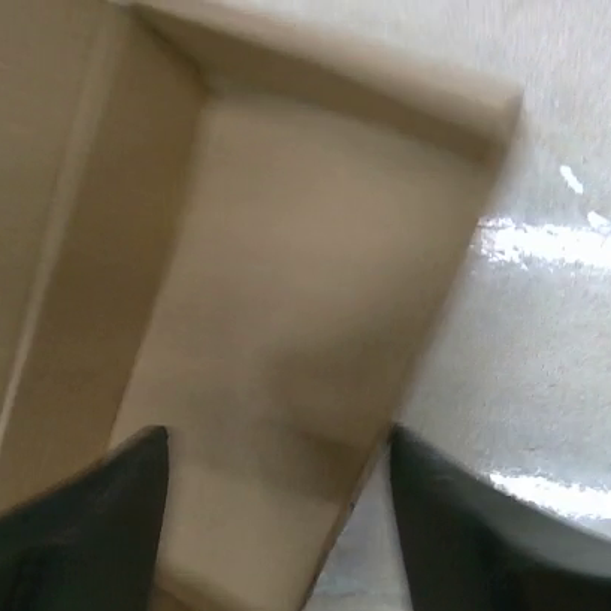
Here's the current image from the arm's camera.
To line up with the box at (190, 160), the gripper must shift left.
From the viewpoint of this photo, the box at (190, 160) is 19.0 centimeters away.
